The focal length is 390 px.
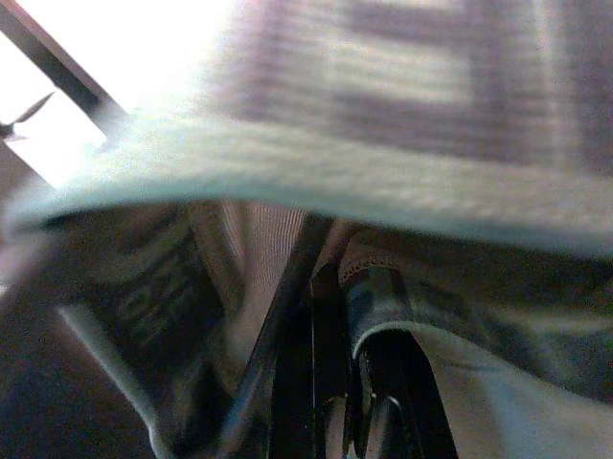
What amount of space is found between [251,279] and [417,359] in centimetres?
4.8

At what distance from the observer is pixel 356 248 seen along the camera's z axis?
0.095 meters

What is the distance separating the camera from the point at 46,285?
9.0 centimetres

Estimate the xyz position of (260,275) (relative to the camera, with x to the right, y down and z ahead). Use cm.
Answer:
(-1.2, 1.4, 10.0)

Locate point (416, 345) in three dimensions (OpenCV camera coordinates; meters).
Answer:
(0.020, 0.023, 0.070)

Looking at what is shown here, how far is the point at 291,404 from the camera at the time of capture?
6.3 centimetres

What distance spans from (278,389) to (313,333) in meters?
0.012

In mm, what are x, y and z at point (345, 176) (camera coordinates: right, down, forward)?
(8, -9, 80)

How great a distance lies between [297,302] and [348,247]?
2.1 cm

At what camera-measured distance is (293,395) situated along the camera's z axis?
64 mm

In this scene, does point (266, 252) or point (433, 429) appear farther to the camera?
point (266, 252)

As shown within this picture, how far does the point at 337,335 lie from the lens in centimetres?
7.2

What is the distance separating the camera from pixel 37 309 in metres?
0.092

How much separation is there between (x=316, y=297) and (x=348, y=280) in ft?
0.035

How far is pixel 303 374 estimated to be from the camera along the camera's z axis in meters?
0.067

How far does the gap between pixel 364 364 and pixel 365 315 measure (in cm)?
1.2

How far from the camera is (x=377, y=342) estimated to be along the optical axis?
0.070 m

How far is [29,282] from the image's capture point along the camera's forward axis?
9.1 cm

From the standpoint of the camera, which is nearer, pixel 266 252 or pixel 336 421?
pixel 336 421
